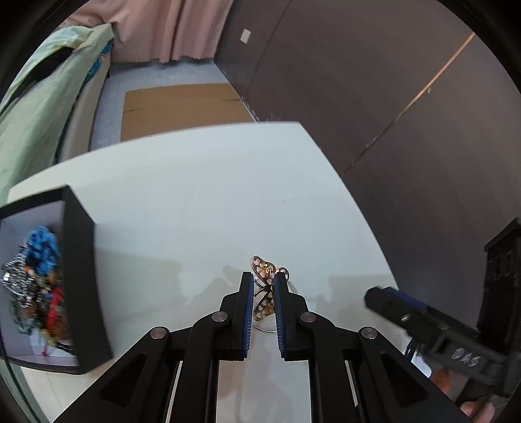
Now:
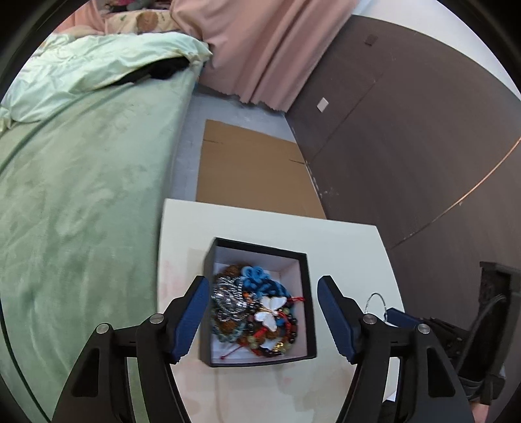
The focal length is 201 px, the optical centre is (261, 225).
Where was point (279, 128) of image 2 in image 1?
[208, 74]
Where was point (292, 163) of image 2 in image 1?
[226, 103]
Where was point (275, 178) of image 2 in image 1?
[206, 123]
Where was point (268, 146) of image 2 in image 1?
[195, 94]
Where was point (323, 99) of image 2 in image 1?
[245, 31]
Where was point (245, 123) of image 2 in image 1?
[168, 81]
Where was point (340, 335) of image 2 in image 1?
on the gripper
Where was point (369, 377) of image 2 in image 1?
on the gripper
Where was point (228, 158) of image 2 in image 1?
[150, 120]
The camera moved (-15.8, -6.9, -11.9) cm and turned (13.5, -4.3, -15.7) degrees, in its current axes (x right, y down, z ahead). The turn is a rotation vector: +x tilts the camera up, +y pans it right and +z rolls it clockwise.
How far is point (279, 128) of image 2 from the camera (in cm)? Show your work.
In image 1: (208, 74)
Lens distortion: too large to triangulate
Depth ≈ 142.8 cm
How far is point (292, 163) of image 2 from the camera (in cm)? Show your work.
In image 1: (226, 103)
Lens distortion: too large to triangulate
Depth ≈ 121.3 cm
